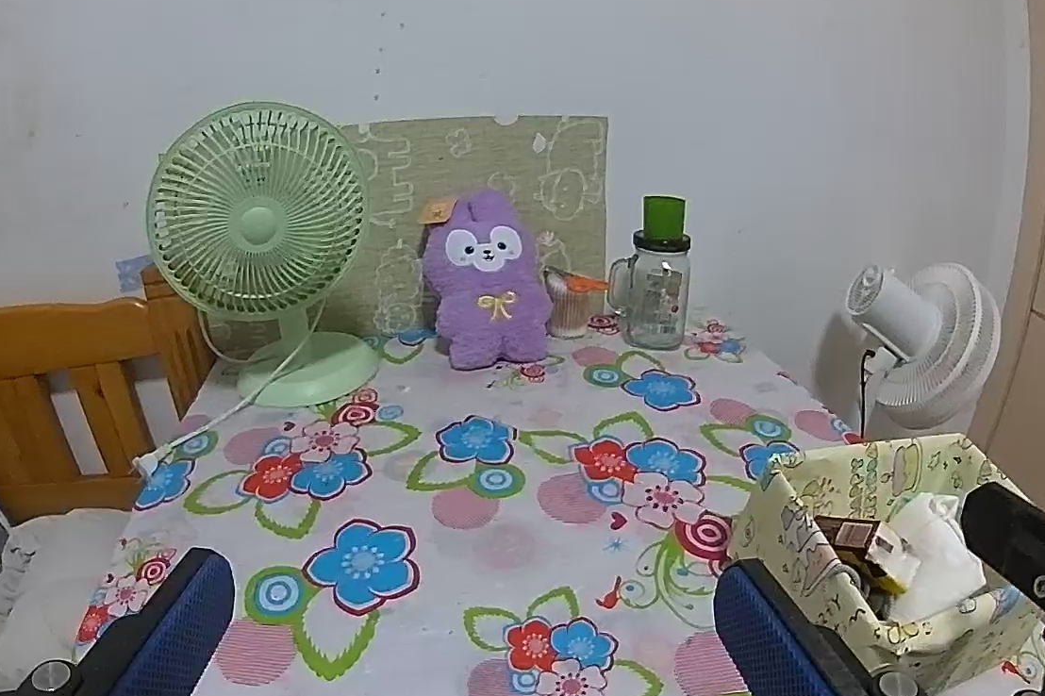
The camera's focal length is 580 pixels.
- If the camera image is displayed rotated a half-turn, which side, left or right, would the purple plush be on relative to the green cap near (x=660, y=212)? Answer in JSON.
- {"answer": "right"}
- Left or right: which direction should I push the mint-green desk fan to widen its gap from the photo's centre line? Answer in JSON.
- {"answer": "left"}
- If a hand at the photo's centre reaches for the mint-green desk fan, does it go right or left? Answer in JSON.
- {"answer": "left"}
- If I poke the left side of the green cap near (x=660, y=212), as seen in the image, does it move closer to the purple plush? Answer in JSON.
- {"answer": "no"}
